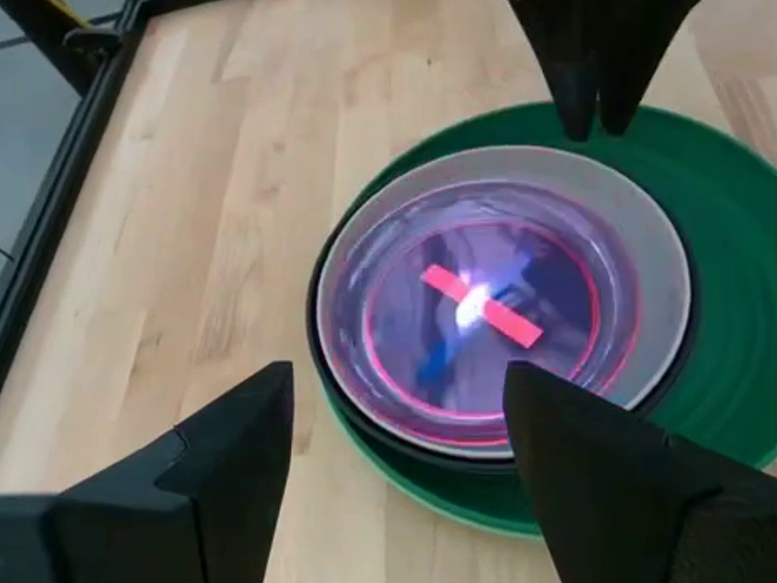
The lateral move that lines the hand up with the top green plate at 746,389 is 16.5 centimetres right.
The axial distance from the jaws to the top green plate at 746,389 is 11.5 centimetres.
